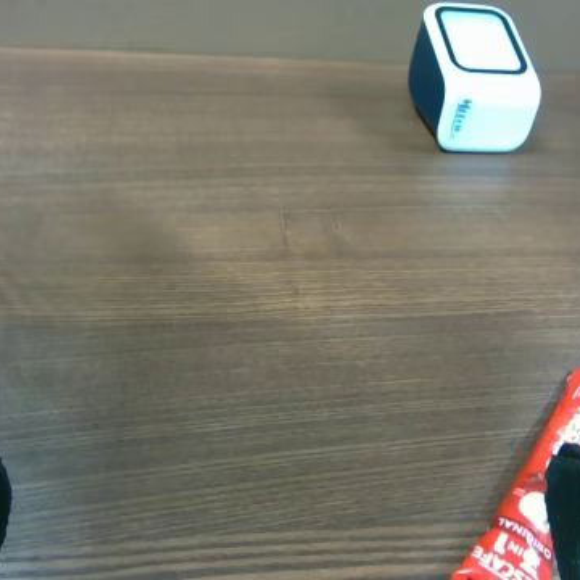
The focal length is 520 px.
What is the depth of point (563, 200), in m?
0.43
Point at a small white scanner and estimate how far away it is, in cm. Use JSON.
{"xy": [474, 81], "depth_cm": 43.1}
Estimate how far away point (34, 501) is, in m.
0.22
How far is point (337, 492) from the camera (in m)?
0.23
